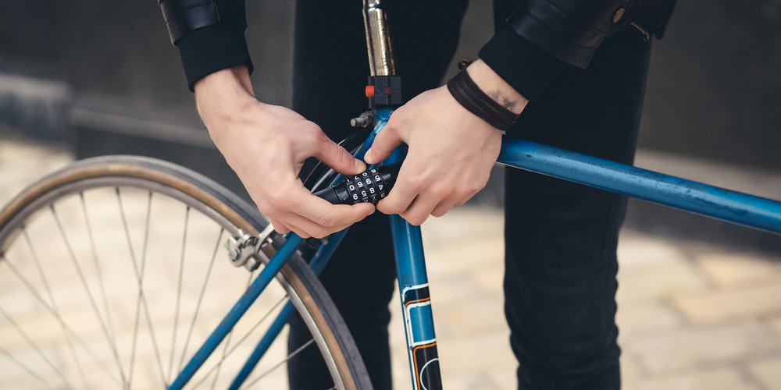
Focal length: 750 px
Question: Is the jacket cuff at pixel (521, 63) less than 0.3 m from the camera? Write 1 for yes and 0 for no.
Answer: 0

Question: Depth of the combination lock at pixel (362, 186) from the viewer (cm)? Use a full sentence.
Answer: From where the picture was taken, the combination lock at pixel (362, 186) is about 74 cm away.

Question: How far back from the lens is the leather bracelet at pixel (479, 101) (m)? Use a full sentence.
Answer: The leather bracelet at pixel (479, 101) appears at a camera distance of 0.69 m.

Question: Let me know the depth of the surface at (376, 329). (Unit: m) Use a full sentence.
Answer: From the viewpoint of this photo, the surface at (376, 329) is 1.08 m away.

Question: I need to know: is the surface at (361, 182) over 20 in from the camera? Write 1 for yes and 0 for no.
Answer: 1

